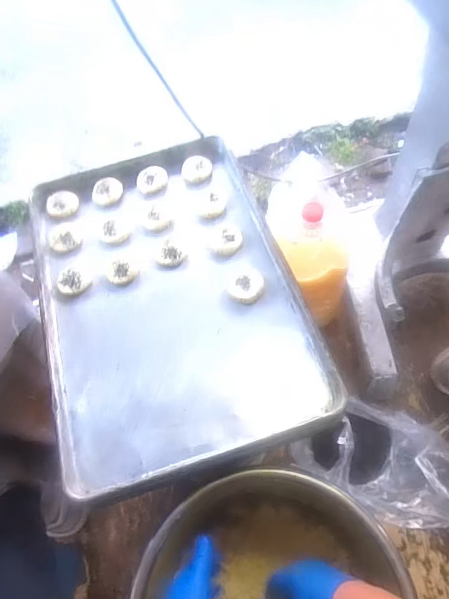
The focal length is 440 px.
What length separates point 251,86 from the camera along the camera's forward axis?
7.665 feet

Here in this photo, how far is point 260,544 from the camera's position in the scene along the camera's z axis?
2.393 feet

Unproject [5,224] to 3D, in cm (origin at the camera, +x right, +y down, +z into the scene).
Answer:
(-112.7, -38.8, 226.7)

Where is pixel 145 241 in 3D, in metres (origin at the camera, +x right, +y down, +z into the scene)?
(-0.143, -0.105, 0.797)

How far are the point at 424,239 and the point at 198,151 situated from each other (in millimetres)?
470

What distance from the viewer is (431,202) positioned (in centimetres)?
77.2

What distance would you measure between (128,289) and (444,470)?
631mm

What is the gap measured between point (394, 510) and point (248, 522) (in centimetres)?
25.5

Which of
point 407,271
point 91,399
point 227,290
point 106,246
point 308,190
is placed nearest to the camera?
point 91,399

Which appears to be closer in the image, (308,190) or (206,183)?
(206,183)

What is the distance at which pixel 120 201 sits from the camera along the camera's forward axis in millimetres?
836

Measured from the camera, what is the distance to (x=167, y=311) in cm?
71.5

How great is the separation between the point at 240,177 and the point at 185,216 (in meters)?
0.127

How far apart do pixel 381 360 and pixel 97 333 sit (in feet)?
1.781

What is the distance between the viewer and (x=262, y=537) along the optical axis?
736 millimetres

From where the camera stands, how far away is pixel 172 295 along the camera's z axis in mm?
726

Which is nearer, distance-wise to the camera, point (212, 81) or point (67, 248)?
point (67, 248)

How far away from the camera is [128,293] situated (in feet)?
2.412

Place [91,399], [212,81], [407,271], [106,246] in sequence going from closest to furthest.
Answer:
[91,399] → [106,246] → [407,271] → [212,81]

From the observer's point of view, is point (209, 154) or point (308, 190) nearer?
point (209, 154)

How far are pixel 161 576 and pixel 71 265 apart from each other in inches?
19.45

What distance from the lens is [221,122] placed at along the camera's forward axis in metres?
2.392

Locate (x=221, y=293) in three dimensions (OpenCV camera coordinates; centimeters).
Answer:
(-0.5, -0.9, 70.9)
